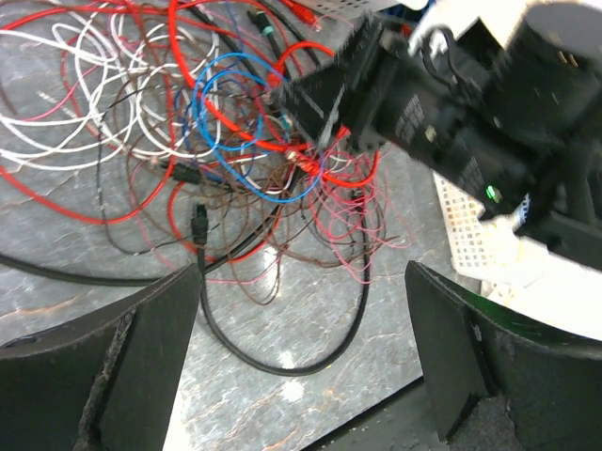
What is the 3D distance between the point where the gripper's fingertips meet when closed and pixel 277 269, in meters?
0.217

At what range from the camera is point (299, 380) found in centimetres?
36.3

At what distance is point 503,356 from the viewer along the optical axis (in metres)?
0.075

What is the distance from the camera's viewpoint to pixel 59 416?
6.5 centimetres

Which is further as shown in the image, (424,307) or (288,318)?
(288,318)

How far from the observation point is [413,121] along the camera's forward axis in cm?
25.1

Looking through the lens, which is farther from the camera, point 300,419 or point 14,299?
point 300,419

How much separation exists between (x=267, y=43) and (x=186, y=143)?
0.524 feet

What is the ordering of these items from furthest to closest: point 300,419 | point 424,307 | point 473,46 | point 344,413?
point 473,46 → point 344,413 → point 300,419 → point 424,307

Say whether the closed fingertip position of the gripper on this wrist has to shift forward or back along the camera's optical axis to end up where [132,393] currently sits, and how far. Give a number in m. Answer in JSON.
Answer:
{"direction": "back", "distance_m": 0.059}

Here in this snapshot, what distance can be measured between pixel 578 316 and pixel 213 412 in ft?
1.902

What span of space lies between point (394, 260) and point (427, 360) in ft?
1.200

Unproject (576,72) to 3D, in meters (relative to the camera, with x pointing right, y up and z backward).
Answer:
(0.125, 0.071, -0.169)

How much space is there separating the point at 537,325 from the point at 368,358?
0.367 meters

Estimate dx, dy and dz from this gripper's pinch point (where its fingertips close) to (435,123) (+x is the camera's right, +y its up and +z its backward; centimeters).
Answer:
(8.7, 8.7, -9.4)

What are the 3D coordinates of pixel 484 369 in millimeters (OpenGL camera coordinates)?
(41, -33, -83)

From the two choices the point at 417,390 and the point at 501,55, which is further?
the point at 417,390

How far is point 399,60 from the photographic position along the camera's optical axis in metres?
0.242

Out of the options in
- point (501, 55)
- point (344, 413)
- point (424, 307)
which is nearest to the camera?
point (424, 307)

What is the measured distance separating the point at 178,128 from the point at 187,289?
217mm

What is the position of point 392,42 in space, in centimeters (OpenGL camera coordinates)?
(5.5, 11.8, -23.4)

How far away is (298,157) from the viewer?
36.4 cm

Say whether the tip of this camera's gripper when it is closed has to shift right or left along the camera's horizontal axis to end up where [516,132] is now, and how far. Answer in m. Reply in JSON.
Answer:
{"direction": "right", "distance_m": 0.119}

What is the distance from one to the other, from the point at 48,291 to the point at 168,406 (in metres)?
0.186

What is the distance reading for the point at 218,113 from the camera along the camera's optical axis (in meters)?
0.319

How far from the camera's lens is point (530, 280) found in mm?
519

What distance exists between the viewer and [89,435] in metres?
0.074
